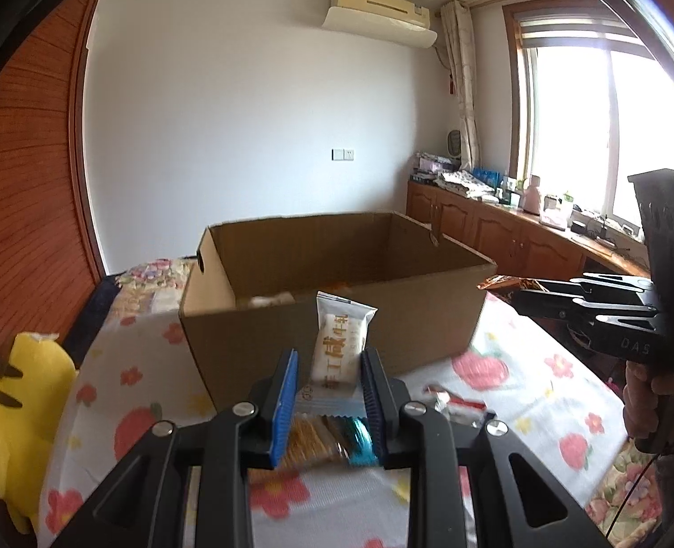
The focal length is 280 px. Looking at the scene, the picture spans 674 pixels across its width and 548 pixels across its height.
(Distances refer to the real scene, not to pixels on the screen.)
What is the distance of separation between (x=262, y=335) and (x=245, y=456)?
5.35 inches

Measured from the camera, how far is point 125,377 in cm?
24.0

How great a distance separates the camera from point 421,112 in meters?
1.914

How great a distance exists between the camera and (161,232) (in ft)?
5.545

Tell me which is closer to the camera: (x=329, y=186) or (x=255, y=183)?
(x=255, y=183)

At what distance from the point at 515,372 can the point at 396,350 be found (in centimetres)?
17.3

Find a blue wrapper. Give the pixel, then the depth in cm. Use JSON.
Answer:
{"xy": [360, 441], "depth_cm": 19.1}

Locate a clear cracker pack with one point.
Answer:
(312, 441)

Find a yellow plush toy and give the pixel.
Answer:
(17, 409)

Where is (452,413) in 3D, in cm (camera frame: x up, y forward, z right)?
(-12.2, 20.4, 10.3)

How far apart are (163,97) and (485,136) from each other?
2.317 metres

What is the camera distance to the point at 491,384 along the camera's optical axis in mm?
261

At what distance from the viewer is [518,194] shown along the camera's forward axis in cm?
144.6

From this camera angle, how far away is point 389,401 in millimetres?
79

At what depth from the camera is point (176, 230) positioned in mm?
1729

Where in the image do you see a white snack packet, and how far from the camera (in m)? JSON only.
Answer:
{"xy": [341, 342], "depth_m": 0.119}

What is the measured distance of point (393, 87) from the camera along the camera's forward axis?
1.757m

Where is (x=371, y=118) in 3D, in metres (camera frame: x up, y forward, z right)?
(1.180, 1.836, 0.267)

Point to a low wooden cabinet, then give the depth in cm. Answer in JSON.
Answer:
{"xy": [503, 230], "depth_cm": 134.8}

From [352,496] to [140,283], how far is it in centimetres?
106.5

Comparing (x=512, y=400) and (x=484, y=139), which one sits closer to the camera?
(x=512, y=400)

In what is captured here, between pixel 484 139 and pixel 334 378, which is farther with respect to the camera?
pixel 484 139

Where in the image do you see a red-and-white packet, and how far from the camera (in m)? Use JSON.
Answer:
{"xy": [459, 404], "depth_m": 0.217}
